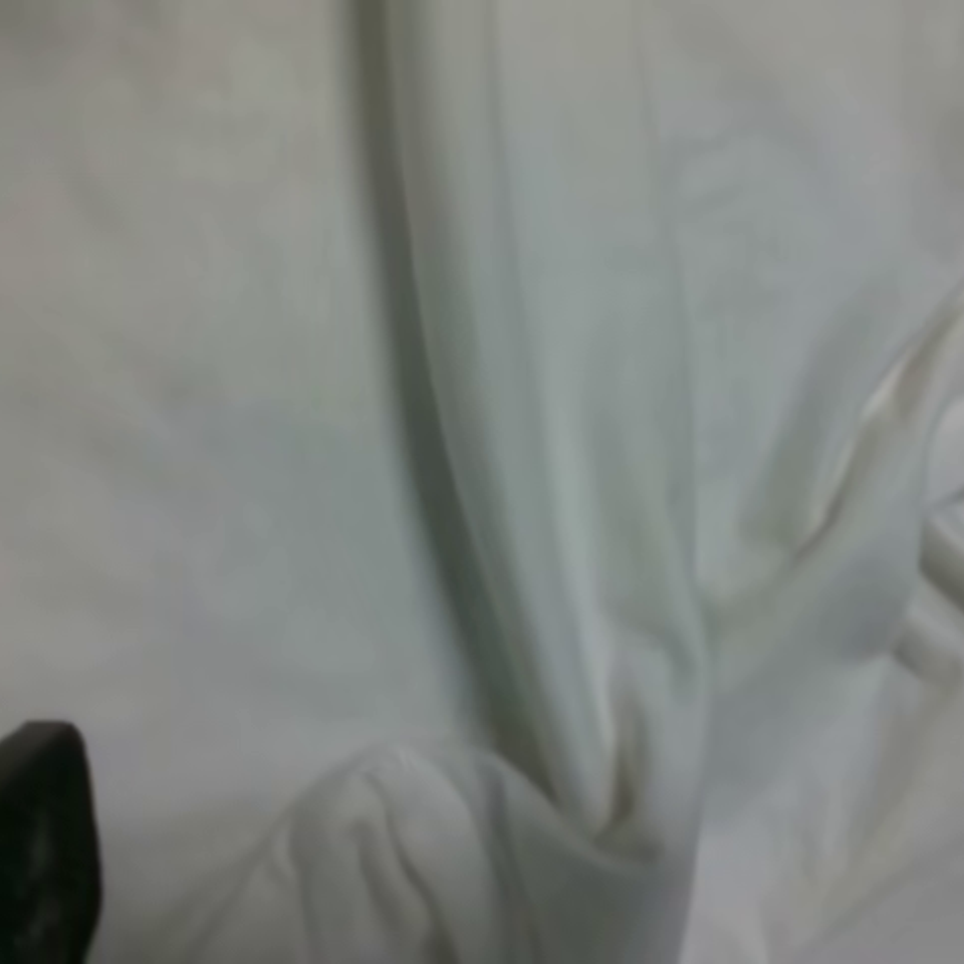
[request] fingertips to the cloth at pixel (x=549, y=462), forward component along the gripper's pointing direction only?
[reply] ~11.9 centimetres.
